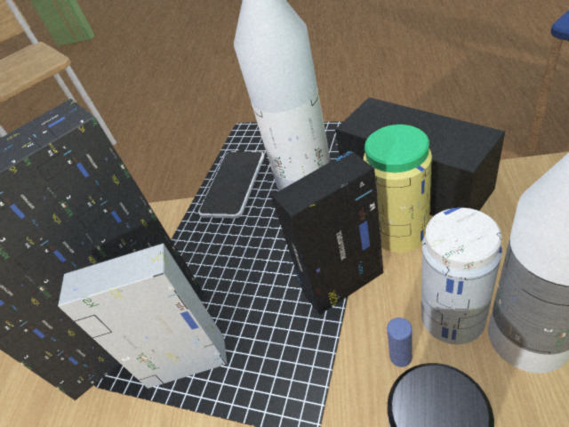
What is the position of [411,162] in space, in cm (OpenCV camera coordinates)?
(12.9, -5.2, 44.5)

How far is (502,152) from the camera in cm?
162.0

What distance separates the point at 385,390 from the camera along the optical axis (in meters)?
0.442

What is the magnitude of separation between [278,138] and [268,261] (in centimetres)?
16.3

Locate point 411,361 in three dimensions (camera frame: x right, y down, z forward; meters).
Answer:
(0.131, 0.153, 0.455)

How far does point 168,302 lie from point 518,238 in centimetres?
29.6

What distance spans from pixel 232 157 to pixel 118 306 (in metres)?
0.401

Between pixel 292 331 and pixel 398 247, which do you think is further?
pixel 398 247

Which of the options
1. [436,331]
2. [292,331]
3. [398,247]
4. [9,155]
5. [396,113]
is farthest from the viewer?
[396,113]

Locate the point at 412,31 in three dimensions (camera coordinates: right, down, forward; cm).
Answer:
(69.7, -98.6, 237.9)

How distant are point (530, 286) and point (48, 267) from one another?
0.417 meters

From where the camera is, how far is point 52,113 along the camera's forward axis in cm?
39.5

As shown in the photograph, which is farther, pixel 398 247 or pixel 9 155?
pixel 398 247

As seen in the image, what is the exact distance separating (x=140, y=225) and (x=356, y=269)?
0.790 ft

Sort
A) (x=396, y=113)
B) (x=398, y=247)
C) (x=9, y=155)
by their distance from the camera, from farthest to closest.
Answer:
(x=396, y=113)
(x=398, y=247)
(x=9, y=155)

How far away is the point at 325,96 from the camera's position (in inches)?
83.68

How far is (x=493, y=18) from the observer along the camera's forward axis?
2.294 meters

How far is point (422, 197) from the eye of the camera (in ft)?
1.592

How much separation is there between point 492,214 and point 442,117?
140 mm

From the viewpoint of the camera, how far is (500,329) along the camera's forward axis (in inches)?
16.42

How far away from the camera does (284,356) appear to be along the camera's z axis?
48.7cm

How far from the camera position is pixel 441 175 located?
517 millimetres
